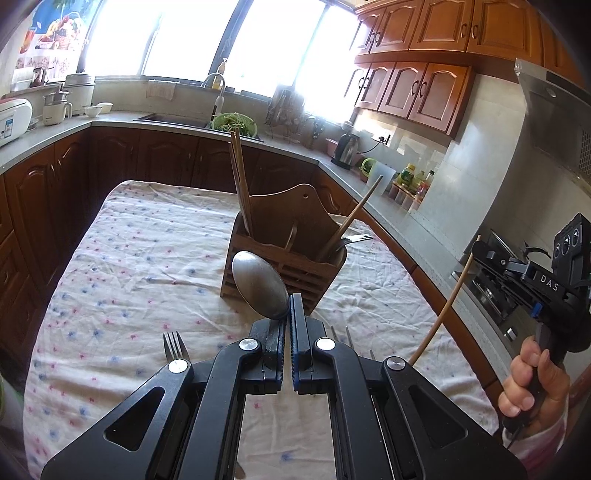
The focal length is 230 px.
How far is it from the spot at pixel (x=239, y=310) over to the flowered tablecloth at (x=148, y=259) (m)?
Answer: 0.18
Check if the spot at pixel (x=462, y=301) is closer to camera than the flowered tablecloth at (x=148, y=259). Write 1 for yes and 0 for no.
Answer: 0
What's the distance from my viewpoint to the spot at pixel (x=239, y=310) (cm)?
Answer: 32
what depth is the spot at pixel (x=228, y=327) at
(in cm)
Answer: 29
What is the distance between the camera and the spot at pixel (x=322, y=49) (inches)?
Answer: 57
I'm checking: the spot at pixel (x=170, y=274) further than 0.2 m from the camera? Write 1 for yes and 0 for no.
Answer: 1
